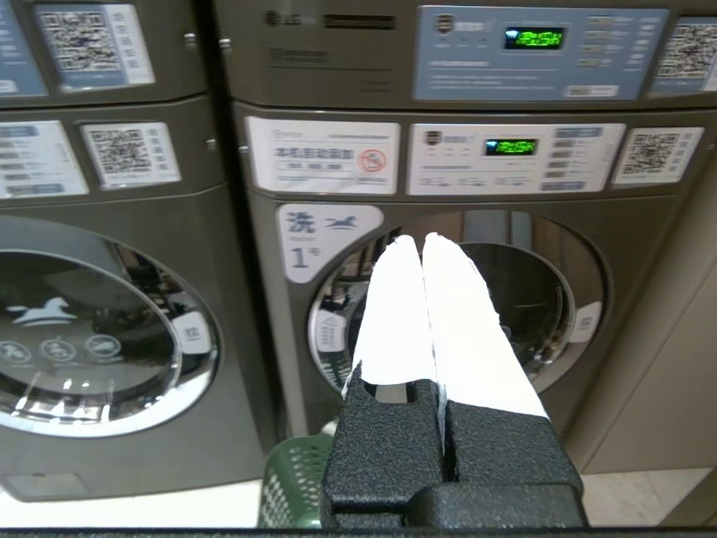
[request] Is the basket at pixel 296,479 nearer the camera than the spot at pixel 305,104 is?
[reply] nope
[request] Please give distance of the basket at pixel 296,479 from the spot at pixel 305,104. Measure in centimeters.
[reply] about 80.0 cm
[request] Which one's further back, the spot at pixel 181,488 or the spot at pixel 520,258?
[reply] the spot at pixel 181,488
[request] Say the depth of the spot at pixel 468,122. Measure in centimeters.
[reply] about 58.6 cm
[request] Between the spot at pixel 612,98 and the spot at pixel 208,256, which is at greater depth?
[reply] the spot at pixel 208,256
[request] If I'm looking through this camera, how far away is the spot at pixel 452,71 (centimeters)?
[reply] about 54.4 cm
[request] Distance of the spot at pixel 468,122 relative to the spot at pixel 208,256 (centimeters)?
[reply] about 43.1 cm
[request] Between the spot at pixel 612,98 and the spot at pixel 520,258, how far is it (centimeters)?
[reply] about 26.9 cm
